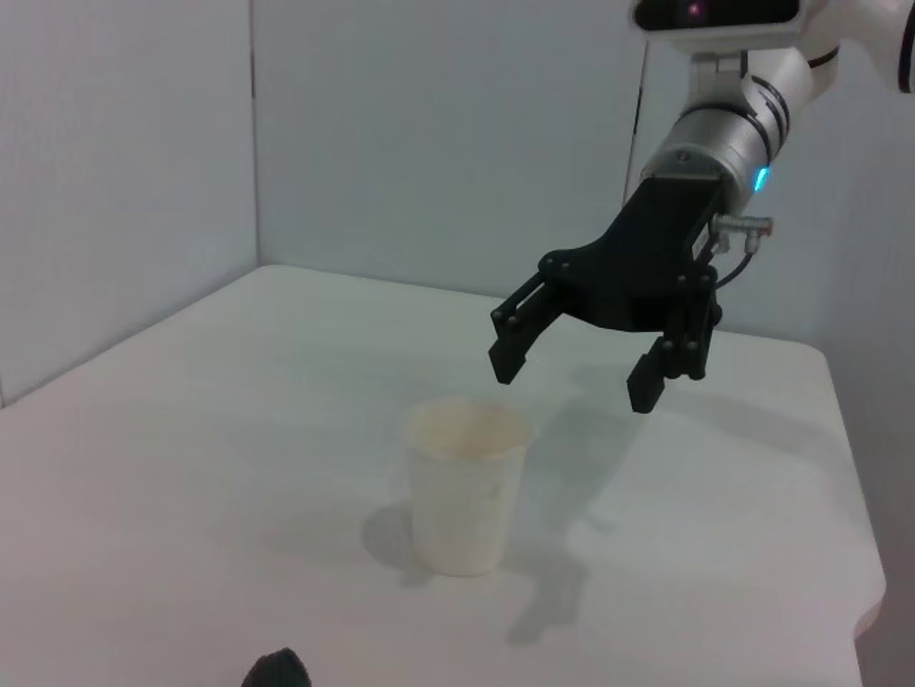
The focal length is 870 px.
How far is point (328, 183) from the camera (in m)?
0.920
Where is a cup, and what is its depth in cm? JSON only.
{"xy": [461, 487], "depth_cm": 45.7}
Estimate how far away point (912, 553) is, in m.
0.910
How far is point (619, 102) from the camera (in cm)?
83.0
